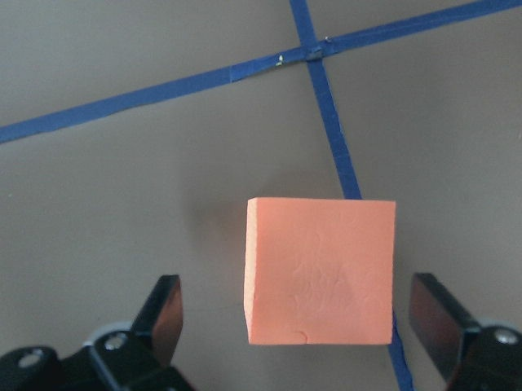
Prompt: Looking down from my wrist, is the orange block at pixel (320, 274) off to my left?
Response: No.

